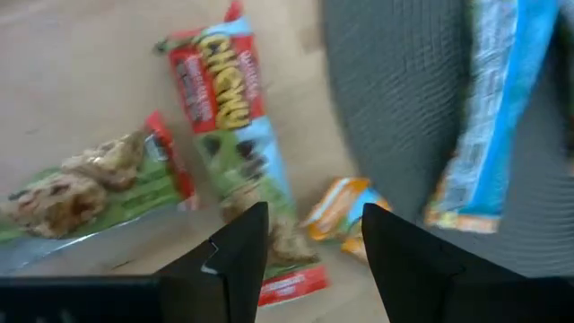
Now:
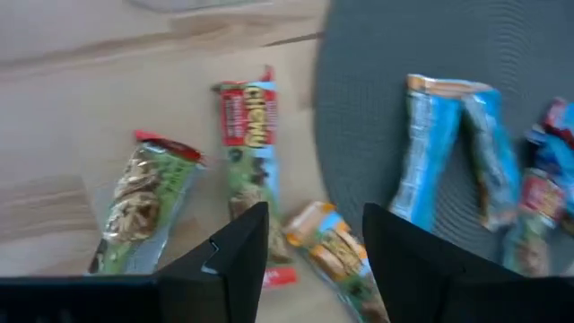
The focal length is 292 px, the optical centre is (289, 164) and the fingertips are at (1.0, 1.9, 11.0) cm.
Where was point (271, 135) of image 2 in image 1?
[258, 102]
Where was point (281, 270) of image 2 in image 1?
[307, 273]
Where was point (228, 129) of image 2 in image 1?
[189, 110]
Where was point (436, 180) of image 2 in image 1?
[513, 125]
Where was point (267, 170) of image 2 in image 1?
[263, 154]
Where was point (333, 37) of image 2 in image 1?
out of view
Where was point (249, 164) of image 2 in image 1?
[233, 153]
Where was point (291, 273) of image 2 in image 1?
[320, 275]
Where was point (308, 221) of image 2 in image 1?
[335, 205]
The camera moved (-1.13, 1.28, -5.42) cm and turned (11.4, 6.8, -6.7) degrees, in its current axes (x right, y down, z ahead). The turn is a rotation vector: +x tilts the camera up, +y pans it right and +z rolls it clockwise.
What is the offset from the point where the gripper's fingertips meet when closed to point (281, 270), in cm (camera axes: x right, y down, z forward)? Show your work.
Match in image 1: (307, 273)
Lens distortion: small
Without the rotation = (307, 273) rotated by (-11.4, -6.8, 6.7) degrees = (254, 345)
Shift in y = 345 - 270 = 75 px
Pixels from centre = 345 - 164 = 181 px
Depth = (focal length * move down - pixels from centre * move ahead) / shift = (292 * 1.28 - 181 * (-5.42)) / 75 = (373.76 - (-981.02)) / 75 = 1354.78 / 75 = 18.1 cm
Right of the camera = (x - centre x) * depth / focal length = (281 - 289) * 18.1 / 292 = -0.5 cm
Down from the camera = (y - centre y) * depth / focal length = (270 - 164) * 18.1 / 292 = 6.6 cm
Offset = (right, down, depth) - fingertips = (-0.5, 6.6, 18.1) - (1.0, 1.9, 11.0) = (-1.5, 4.7, 7.1) cm
If I closed now, would that point be between the fingertips? no
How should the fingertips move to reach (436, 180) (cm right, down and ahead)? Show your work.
Match in image 1: (513, 125)
Lens distortion: small
Without the rotation = (513, 125) rotated by (-11.4, -6.8, 6.7) degrees = (462, 207)
Shift in y = 207 - 180 = 27 px
Pixels from centre = 207 - 164 = 43 px
Depth = (focal length * move down - pixels from centre * move ahead) / shift = (292 * 1.28 - 43 * (-5.42)) / 27 = (373.76 - (-233.06)) / 27 = 606.82 / 27 = 22.5 cm
Right of the camera = (x - centre x) * depth / focal length = (436 - 289) * 22.5 / 292 = 11.3 cm
Down from the camera = (y - centre y) * depth / focal length = (180 - 164) * 22.5 / 292 = 1.2 cm
Offset = (right, down, depth) - fingertips = (11.3, 1.2, 22.5) - (1.0, 1.9, 11.0) = (10.3, -0.7, 11.5) cm
If I closed now, would that point be between the fingertips? no
